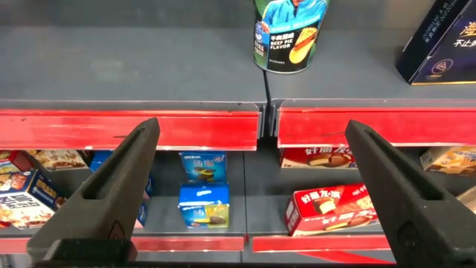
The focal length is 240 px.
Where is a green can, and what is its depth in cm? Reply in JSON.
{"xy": [289, 33], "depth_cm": 22.9}
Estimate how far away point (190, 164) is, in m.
0.532
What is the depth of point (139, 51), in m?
0.286
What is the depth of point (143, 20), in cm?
33.2
